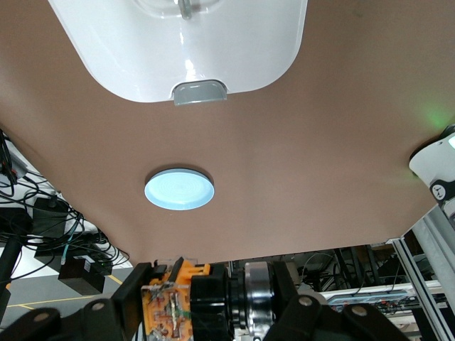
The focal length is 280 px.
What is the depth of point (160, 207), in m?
0.84
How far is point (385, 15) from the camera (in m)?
0.43
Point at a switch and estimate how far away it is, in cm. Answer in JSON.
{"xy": [178, 302], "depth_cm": 13.0}
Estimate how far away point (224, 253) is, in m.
1.20
